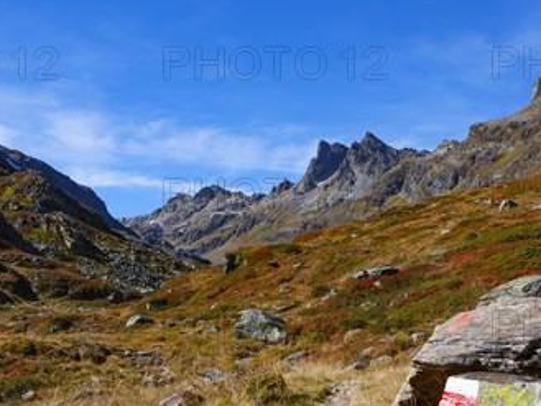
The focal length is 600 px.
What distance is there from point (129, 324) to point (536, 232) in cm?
2922

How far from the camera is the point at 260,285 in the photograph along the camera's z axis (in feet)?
165

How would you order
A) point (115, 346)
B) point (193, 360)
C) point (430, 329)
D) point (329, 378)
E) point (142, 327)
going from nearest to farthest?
point (329, 378) < point (430, 329) < point (193, 360) < point (115, 346) < point (142, 327)

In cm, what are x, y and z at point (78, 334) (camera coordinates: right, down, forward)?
(-1312, 910, 4209)

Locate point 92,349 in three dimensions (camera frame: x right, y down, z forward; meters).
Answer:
(-8.89, 7.42, 30.77)

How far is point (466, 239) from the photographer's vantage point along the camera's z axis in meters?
39.6

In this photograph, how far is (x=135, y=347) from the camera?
108ft

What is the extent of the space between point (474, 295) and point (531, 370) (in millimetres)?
19559

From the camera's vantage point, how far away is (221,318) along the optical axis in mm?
40990

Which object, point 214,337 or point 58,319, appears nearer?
point 214,337

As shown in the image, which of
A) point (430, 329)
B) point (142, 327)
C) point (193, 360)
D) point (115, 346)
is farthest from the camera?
point (142, 327)

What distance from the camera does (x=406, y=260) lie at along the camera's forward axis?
40.6 metres

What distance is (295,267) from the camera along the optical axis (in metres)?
52.4

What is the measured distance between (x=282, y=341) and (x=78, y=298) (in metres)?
51.2

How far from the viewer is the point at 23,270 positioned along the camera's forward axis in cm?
8157

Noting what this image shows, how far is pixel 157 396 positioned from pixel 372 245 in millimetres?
41220

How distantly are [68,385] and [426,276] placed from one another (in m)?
18.7

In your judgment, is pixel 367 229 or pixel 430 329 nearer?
pixel 430 329

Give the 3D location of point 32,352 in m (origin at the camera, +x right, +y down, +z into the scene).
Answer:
(-11.46, 7.28, 29.77)

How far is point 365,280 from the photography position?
3682 centimetres

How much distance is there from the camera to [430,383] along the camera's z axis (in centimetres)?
749

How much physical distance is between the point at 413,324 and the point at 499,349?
60.3 ft

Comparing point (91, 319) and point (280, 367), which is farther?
point (91, 319)
